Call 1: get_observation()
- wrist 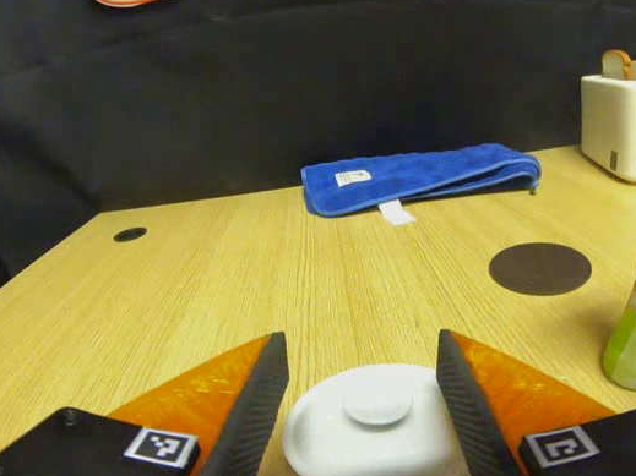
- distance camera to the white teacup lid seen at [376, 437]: 12.9 centimeters
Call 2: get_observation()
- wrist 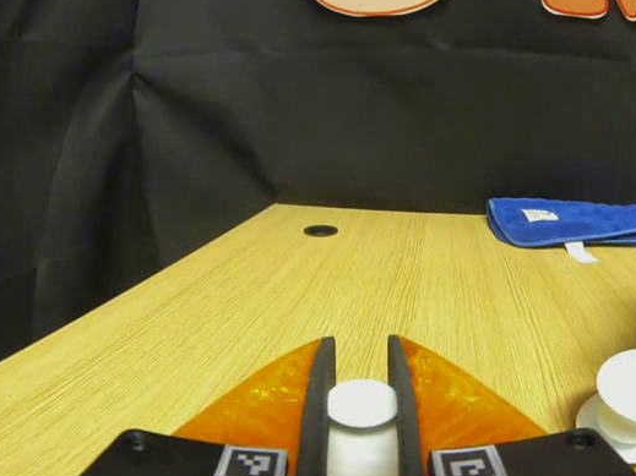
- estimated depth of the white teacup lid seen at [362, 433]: 10.0 centimeters
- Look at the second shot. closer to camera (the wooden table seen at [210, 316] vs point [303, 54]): The wooden table seen at [210, 316]
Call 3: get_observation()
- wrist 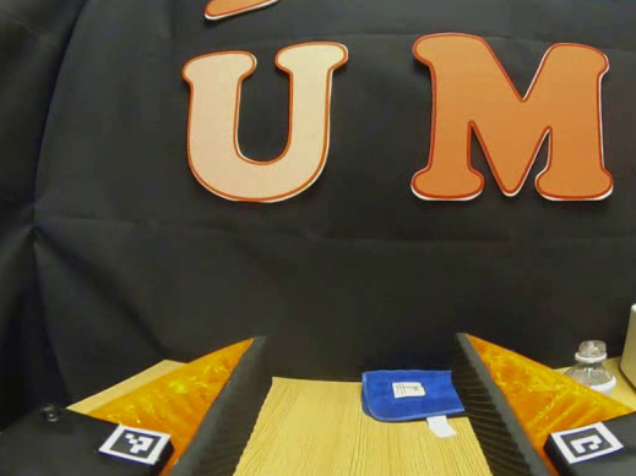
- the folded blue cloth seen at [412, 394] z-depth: 59.9 centimeters
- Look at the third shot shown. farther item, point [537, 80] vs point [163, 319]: Point [163, 319]
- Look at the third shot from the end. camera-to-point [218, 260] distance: 46.5 centimeters
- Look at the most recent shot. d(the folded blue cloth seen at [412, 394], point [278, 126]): 56.9 centimeters
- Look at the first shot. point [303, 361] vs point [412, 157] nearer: Point [303, 361]
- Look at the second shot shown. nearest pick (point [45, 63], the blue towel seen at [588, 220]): Point [45, 63]
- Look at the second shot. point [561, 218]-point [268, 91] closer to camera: Point [561, 218]
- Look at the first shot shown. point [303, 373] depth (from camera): 26.6 centimeters
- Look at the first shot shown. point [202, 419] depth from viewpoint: 9.3 centimeters
